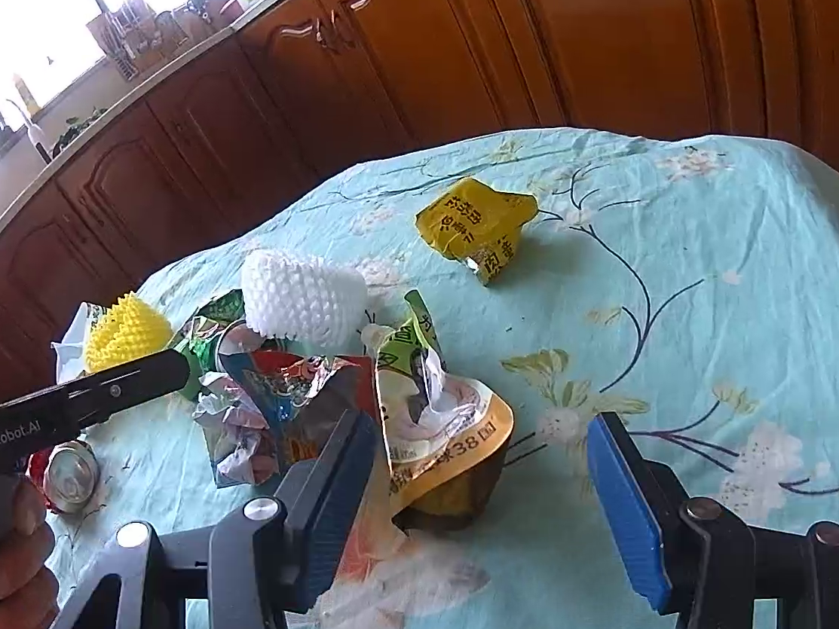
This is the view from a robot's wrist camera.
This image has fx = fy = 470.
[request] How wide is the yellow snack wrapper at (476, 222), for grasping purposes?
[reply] about 5.5 cm
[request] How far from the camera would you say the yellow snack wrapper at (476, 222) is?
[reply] about 26.9 cm
